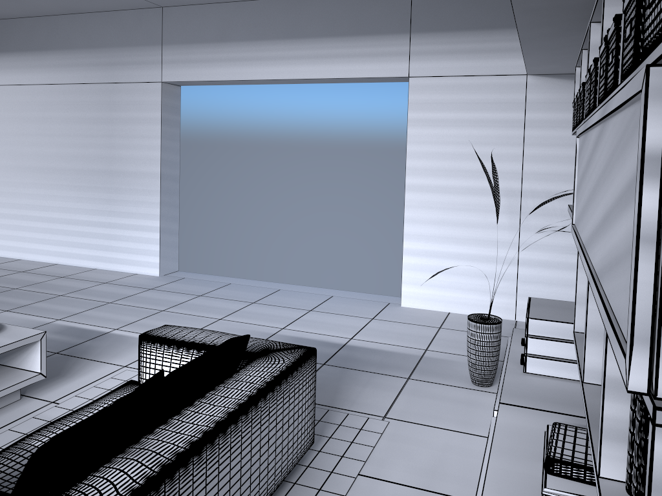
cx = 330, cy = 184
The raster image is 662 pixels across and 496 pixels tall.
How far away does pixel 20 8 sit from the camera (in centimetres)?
662

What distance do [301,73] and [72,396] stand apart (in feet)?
11.9

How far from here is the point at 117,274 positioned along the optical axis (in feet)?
21.7

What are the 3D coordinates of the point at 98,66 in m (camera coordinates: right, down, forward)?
(-2.75, -1.39, 6.73)

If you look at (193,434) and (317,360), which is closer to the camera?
(193,434)

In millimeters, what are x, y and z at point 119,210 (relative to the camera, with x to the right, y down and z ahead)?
(-2496, 309, 6717)

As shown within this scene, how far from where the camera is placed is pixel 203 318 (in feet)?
16.4

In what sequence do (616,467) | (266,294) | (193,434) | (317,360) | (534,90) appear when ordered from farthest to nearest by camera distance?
(266,294) > (534,90) > (317,360) > (193,434) > (616,467)

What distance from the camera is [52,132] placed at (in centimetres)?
702

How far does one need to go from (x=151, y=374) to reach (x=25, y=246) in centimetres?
537

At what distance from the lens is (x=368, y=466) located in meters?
2.70

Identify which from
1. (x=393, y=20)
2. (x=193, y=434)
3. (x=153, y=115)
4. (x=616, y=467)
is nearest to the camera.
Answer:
(x=616, y=467)

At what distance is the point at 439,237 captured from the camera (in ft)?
17.7

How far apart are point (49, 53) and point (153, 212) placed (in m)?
2.44

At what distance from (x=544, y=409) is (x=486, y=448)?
1.25 feet

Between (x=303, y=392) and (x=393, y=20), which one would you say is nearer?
(x=303, y=392)

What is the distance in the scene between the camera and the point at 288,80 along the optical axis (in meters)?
5.95

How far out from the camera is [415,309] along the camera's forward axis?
18.0 feet

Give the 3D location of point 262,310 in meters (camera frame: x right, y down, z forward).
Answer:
(-0.64, 1.17, 5.29)

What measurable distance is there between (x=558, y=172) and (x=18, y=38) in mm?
6535

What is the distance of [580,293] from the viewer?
2.24 m

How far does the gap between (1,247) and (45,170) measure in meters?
1.28

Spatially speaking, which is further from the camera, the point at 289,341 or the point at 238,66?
the point at 238,66
